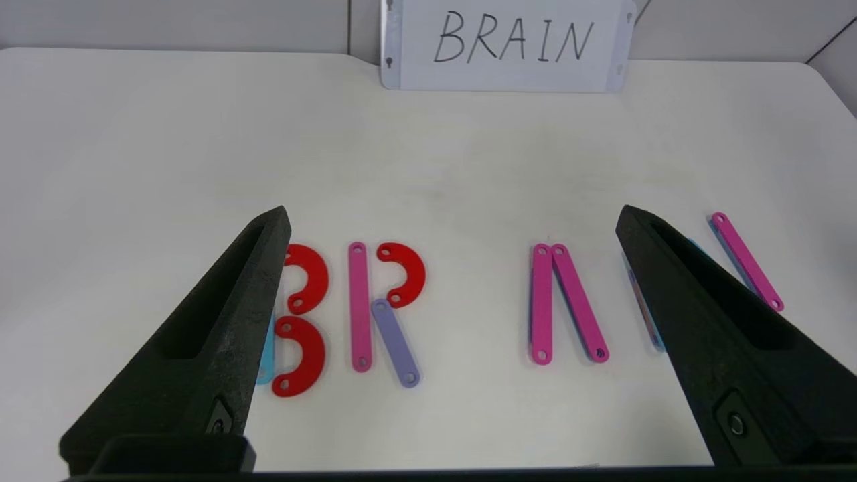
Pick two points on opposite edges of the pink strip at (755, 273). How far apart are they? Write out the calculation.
Actual span ≈ 12.9 cm
Opposite edges: (715, 213), (779, 310)
Span in pixels = sqrt((779 - 715)^2 + (310 - 213)^2) = 116 px
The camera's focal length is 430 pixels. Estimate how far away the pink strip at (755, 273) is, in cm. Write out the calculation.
Distance from the camera = focal length * actual span / span in pixels = 430 * 12.9 / 116 = 47.8 cm
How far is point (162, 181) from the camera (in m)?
0.444
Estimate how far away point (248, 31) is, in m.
0.527
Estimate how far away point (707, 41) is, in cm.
67.4
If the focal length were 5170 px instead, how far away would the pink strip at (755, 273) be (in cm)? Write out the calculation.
Distance from the camera = focal length * actual span / span in pixels = 5170 * 12.9 / 116 = 574.9 cm
